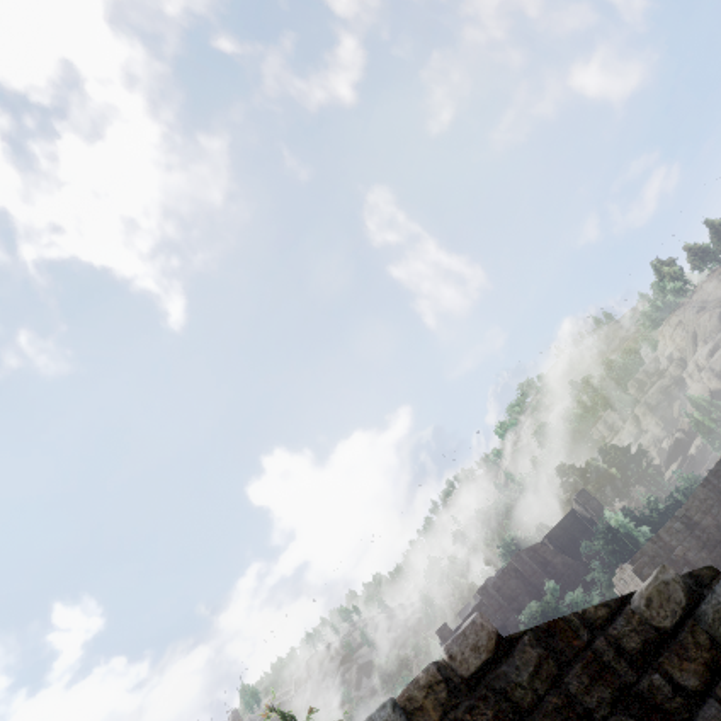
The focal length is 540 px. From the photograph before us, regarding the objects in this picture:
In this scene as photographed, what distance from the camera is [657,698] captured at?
18.0 ft

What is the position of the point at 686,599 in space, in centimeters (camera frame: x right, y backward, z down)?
(343, -584, 244)

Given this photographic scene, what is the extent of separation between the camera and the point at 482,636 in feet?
19.7

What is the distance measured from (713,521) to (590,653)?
31225 millimetres

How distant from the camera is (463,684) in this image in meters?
5.86

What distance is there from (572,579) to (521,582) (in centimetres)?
453

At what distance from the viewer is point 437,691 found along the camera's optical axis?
5.87 metres

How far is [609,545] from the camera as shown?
4398 cm

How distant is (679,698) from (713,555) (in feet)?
98.8

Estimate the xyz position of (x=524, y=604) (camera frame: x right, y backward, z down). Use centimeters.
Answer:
(1489, -5057, 2119)

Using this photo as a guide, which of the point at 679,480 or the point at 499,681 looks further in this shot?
the point at 679,480

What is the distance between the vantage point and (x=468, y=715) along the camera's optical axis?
5720 millimetres

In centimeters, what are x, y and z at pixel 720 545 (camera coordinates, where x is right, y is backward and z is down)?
(1981, -3011, 984)

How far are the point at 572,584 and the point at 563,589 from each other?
2.95ft

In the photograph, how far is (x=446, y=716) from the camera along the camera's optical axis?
5.75m

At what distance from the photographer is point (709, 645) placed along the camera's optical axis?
5632 mm

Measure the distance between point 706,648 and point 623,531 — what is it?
139ft

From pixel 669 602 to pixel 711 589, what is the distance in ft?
1.64

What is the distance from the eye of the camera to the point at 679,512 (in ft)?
103
